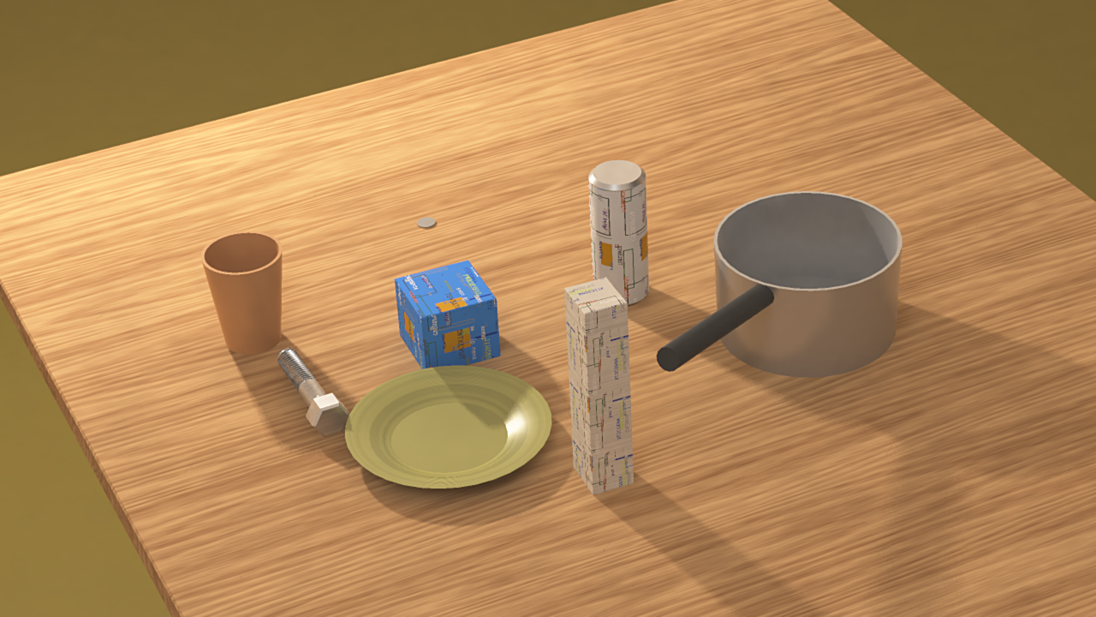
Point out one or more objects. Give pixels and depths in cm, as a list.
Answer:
- bolt [318,401]: 216.6 cm
- box [599,385]: 202.7 cm

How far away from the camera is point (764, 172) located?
8.265ft

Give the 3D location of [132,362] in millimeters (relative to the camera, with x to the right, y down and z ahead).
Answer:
(-386, 50, 2286)

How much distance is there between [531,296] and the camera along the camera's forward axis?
2.348 meters

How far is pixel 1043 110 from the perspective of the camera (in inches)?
168.13

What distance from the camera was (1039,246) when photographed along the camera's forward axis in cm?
237.8

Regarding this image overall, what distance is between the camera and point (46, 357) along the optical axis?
90.51 inches

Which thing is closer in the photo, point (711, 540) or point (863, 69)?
point (711, 540)

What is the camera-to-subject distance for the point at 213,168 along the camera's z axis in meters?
2.580

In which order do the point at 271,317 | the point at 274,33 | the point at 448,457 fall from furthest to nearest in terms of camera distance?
1. the point at 274,33
2. the point at 271,317
3. the point at 448,457

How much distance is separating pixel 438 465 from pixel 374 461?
56mm

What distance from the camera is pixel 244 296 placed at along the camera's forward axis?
2.242m

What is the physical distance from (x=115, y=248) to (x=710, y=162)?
61.2 cm

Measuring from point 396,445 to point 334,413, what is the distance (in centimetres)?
6.2

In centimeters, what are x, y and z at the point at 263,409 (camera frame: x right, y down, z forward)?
(-25.6, 9.0, 221.4)

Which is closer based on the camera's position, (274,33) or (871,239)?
(871,239)

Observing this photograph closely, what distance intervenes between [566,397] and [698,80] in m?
0.603

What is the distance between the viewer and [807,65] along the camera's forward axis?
2.707 metres
